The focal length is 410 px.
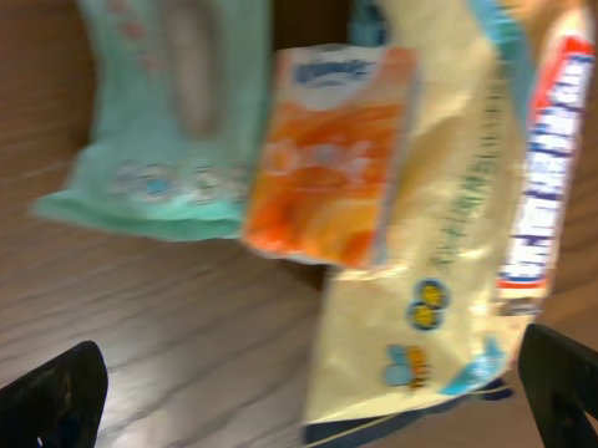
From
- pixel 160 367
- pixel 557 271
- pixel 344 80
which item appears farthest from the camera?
pixel 557 271

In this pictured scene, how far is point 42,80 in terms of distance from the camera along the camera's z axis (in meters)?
0.141

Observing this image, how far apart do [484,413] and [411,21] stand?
207 millimetres

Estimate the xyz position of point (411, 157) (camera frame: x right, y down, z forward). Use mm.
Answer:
(38, -23, 137)

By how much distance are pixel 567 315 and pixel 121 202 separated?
24.0 cm

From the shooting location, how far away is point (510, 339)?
0.142 m

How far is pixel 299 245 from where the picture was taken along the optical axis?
12.8 centimetres

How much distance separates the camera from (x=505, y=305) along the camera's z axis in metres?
0.140

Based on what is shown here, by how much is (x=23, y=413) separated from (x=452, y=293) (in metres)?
0.120

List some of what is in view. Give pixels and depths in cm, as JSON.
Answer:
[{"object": "orange packet", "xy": [332, 162], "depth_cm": 12.6}, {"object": "teal packet", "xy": [157, 125], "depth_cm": 12.5}, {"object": "yellow bag", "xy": [455, 224], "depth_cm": 13.4}]

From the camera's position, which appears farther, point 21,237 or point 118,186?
point 21,237

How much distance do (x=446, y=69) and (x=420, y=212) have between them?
0.159 feet

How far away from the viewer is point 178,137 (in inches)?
4.95

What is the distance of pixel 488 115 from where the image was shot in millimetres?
133

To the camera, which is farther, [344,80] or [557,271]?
[557,271]

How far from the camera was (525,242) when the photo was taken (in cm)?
14.0

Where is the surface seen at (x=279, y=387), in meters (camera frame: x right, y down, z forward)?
(-0.009, 0.076, 0.188)

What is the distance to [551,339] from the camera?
84 millimetres
